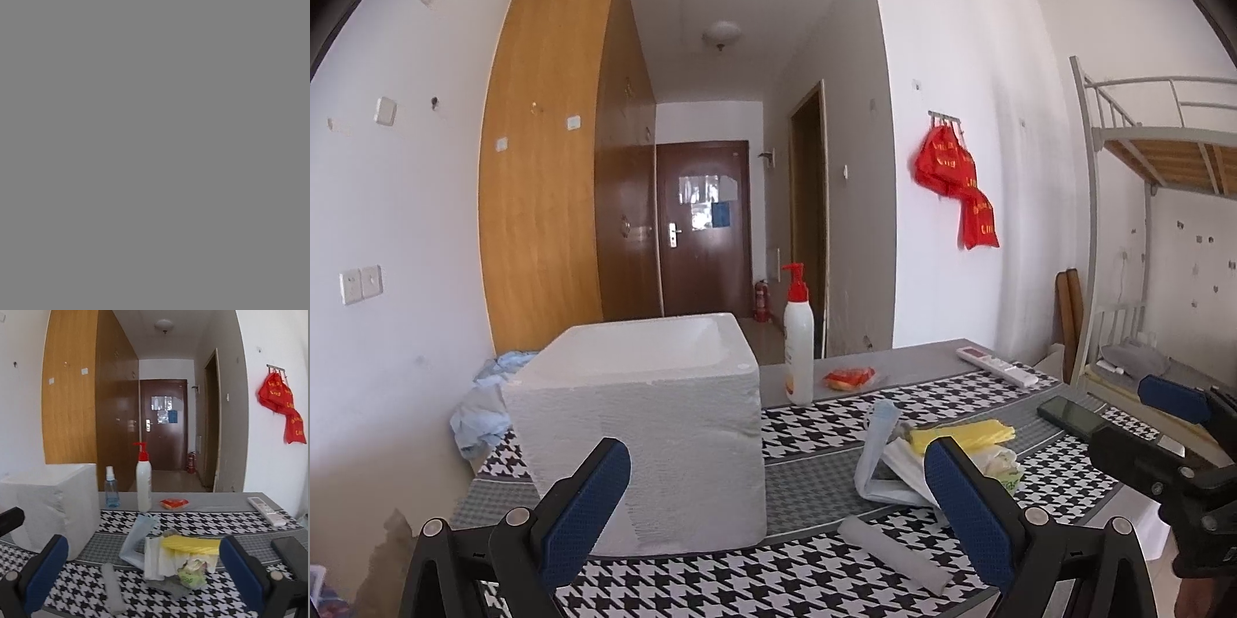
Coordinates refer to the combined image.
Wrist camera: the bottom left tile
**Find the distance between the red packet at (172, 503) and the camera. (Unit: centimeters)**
53 centimeters

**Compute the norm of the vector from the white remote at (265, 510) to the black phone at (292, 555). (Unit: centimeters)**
21 centimeters

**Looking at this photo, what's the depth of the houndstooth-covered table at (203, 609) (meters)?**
0.20 meters

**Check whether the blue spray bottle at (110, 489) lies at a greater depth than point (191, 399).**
no

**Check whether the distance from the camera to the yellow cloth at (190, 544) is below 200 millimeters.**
no

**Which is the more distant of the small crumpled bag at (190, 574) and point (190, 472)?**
point (190, 472)

